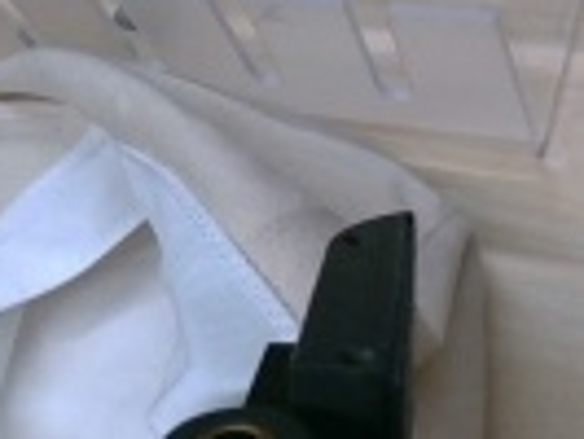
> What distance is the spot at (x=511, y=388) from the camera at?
23.8 centimeters
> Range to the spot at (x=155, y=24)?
26.5 centimeters
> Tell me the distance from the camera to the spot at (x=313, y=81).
26.6 centimeters
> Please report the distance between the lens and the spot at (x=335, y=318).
8.7 centimeters
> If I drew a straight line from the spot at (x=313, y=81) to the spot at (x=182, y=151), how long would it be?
7.1 centimeters
